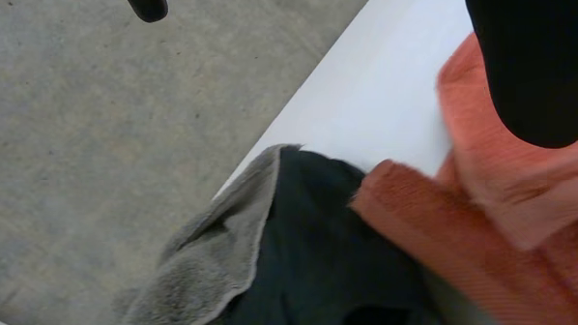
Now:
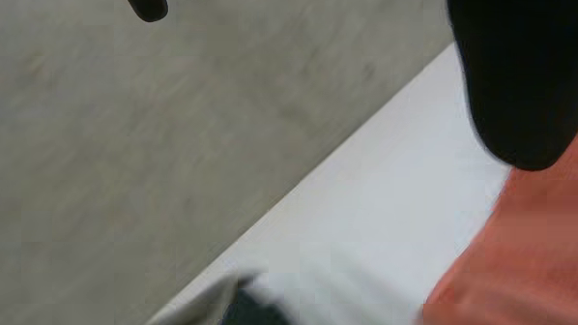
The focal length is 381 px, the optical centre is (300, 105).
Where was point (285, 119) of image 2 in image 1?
[283, 9]
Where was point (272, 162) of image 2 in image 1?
[277, 58]
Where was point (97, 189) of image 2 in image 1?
[96, 113]
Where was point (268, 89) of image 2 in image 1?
out of view
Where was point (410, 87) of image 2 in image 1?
out of view
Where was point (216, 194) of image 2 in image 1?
[225, 101]
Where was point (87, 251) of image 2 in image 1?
[103, 179]
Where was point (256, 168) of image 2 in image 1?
[262, 67]
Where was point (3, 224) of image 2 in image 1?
[4, 166]
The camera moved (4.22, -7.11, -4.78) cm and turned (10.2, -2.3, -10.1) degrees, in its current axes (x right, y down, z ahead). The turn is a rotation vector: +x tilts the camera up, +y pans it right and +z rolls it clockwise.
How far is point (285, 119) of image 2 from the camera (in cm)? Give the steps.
Same point in image 1: (283, 9)
Lens distortion: small
Corrected for the turn = (283, 9) rotated by (-10.2, 2.3, 10.1) degrees = (309, 78)
Parallax in y = 78 - 119 = -41 px
Pixels from centre = 78 - 105 = -27 px
Depth = (focal length × move down - pixels from centre × move ahead) / parallax = (381 × (-7.11) - (-27) × (-4.78)) / (-41) = (-2708.91 - 129.06) / (-41) = -2837.97 / (-41) = 69.2 cm
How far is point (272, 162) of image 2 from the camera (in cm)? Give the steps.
Same point in image 1: (277, 58)
Lens distortion: small
Corrected for the turn = (277, 58) rotated by (-10.2, 2.3, 10.1) degrees = (295, 124)
Parallax in y = 124 - 162 = -38 px
Pixels from centre = 124 - 105 = 19 px
Depth = (focal length × move down - pixels from centre × move ahead) / parallax = (381 × (-7.11) - 19 × (-4.78)) / (-38) = (-2708.91 - (-90.82)) / (-38) = -2618.09 / (-38) = 68.9 cm
